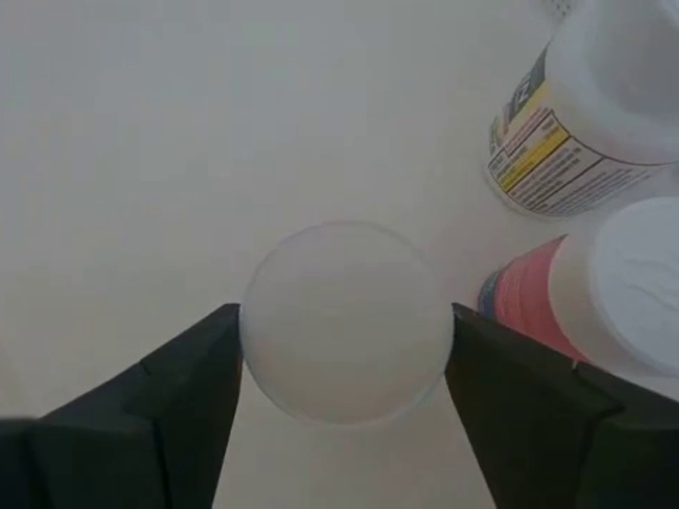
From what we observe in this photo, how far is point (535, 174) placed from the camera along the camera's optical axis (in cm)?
15.6

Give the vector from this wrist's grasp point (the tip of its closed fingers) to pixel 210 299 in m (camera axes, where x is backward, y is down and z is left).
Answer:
(-0.052, -0.002, 0.048)

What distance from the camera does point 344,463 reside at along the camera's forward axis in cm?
15.3

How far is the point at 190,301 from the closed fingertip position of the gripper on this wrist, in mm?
75

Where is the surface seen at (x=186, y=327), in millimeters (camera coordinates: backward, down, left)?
(-160, 26, 55)

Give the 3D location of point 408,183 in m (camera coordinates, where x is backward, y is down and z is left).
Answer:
(-0.171, -0.026, -0.025)

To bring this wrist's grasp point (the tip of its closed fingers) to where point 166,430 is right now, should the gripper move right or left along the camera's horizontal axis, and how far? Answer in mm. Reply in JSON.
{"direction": "left", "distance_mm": 23}

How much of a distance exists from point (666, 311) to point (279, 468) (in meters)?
0.119

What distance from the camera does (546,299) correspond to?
11.0 cm

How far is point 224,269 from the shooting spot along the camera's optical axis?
6.45 inches

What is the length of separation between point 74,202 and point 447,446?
0.162m

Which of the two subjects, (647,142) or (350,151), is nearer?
(647,142)

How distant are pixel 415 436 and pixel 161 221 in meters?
0.118

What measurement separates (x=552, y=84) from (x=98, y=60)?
16.8cm

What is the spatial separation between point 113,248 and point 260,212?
0.187 ft

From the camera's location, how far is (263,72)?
0.585 ft

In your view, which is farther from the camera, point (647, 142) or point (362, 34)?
point (362, 34)

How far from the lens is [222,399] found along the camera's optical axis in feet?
0.274

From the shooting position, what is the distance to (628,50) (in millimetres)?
107

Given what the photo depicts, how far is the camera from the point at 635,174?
0.453 feet

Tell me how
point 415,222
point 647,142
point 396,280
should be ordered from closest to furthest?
point 396,280
point 647,142
point 415,222

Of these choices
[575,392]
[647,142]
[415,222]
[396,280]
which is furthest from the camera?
[415,222]

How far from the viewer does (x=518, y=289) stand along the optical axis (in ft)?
0.411

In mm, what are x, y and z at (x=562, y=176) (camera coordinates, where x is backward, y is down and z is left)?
(-149, -25, -69)

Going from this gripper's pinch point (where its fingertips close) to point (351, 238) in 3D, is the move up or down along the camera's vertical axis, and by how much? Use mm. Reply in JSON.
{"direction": "up", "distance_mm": 22}

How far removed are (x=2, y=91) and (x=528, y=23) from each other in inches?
8.41

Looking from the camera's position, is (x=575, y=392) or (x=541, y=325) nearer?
(x=575, y=392)
